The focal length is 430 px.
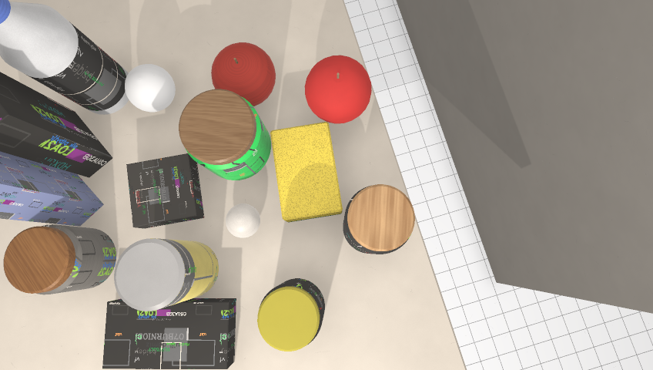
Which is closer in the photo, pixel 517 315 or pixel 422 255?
pixel 422 255

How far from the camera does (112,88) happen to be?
0.51m

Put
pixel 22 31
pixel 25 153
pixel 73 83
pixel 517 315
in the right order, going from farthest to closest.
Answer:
pixel 517 315
pixel 73 83
pixel 25 153
pixel 22 31

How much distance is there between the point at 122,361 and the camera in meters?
0.46

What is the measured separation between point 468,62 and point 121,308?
2.502ft

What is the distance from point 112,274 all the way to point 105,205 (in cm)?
8.4

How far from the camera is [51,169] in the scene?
47.5 centimetres

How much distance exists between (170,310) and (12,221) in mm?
240

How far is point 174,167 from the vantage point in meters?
0.50

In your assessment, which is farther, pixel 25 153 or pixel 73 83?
pixel 73 83

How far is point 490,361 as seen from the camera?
107.1 centimetres

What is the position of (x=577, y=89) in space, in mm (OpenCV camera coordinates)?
(335, -127, 570)

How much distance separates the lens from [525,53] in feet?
2.18

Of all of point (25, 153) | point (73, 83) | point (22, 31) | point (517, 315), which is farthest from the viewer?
point (517, 315)

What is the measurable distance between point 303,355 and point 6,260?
0.32 meters

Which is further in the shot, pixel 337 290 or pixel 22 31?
pixel 337 290

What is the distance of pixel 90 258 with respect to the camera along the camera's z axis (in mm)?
455

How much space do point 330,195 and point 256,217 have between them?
0.293 ft

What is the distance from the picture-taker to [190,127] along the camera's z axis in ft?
1.43

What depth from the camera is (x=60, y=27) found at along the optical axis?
0.41 m

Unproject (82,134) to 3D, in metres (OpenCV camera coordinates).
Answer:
(-0.285, -0.059, 0.497)

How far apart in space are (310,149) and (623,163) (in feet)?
1.26

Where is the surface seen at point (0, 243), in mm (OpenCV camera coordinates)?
(-398, 71, 521)
